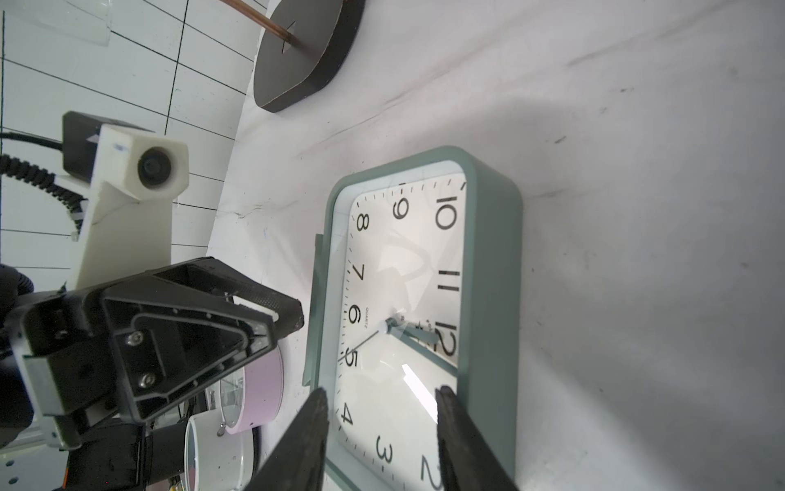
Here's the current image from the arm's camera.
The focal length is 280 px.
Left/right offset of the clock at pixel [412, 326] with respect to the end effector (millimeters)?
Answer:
right 12mm
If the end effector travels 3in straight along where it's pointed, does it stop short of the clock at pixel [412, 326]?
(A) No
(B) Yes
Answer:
A
